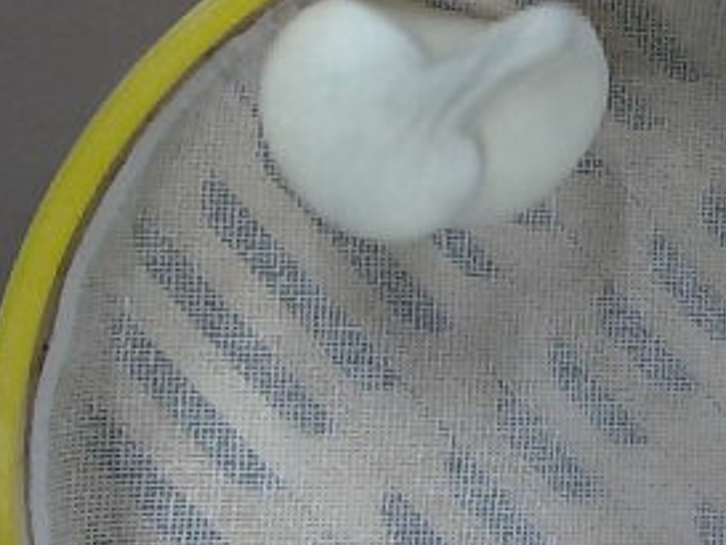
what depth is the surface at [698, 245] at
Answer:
0.267 m
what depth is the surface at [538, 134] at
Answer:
0.231 m
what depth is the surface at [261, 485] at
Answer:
0.259 m
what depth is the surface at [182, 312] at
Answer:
0.253 m
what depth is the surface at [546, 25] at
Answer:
0.222 m
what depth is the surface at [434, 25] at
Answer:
0.231 m
